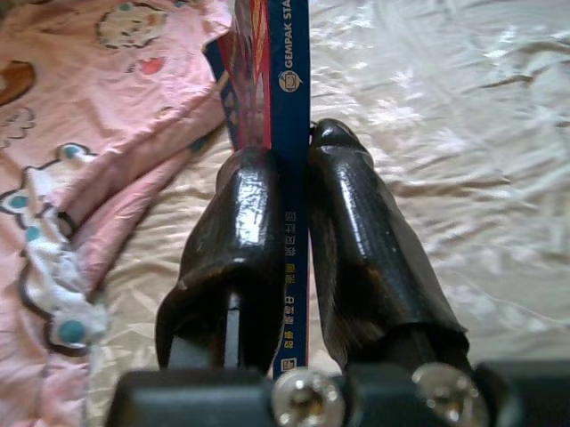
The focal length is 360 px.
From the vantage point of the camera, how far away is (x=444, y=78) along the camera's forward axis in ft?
2.052

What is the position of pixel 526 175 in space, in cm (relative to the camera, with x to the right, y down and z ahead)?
(33.4, -4.7, 47.7)

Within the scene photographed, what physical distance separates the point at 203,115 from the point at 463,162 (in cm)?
41.2

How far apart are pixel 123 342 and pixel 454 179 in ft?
1.562

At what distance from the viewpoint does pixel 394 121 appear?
0.581 meters

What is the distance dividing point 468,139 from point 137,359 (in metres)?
0.542

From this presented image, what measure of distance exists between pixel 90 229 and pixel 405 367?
50.5 cm

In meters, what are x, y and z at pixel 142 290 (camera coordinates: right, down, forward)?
(-0.178, 0.102, 0.447)

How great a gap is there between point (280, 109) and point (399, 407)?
62 mm

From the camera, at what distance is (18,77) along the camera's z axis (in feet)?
2.527

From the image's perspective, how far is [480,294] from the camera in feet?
1.279

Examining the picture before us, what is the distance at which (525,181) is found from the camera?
47.2 cm

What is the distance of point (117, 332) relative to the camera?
0.416m

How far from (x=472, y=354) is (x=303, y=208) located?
355 millimetres

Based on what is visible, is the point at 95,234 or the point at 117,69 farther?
the point at 117,69

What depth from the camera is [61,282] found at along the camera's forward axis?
404 mm

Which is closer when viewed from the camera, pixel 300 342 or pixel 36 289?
pixel 300 342

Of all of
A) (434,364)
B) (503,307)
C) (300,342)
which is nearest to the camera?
(434,364)

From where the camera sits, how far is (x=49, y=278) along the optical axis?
1.297 ft

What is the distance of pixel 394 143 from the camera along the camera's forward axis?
55.0 cm

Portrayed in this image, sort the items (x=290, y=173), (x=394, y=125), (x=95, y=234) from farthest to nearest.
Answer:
(x=394, y=125) → (x=95, y=234) → (x=290, y=173)

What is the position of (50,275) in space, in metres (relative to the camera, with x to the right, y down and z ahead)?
(-0.262, 0.074, 0.398)

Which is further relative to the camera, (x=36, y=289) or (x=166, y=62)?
(x=166, y=62)
